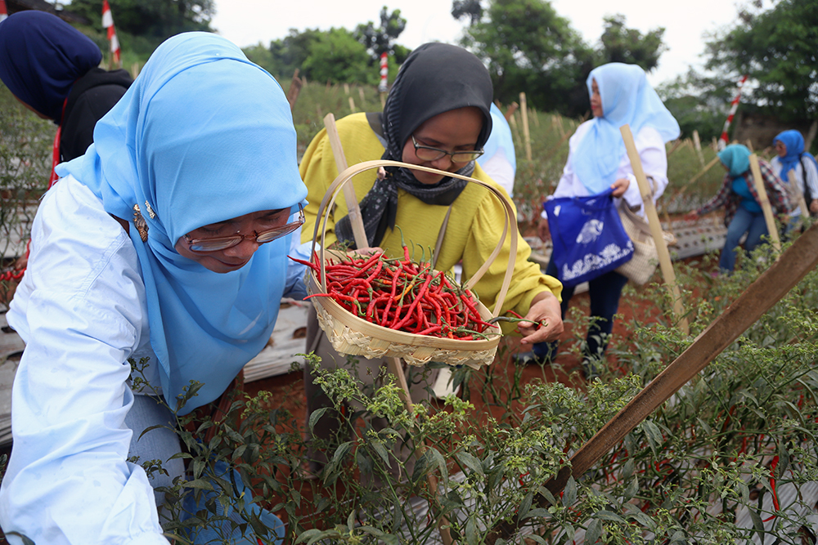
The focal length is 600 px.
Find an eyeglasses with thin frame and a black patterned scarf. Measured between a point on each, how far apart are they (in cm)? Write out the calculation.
Eyeglasses with thin frame: pixel (239, 238), depth ≈ 77.6 cm
Black patterned scarf: pixel (411, 110), depth ≈ 105.7 cm
Gap in the image plane ≈ 33.1 cm
Depth gap = 105.7 − 77.6 = 28.1 cm
Straight-line distance = √(gap in the image plane² + depth gap²) = √(33.1² + 28.1²) = 43.4 cm
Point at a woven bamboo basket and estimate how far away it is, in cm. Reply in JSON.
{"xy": [396, 340], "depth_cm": 79.2}
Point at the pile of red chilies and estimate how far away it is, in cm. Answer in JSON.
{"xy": [402, 297], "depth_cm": 88.4}
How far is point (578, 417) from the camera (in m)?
0.870
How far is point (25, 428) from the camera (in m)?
0.641
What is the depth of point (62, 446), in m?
0.636
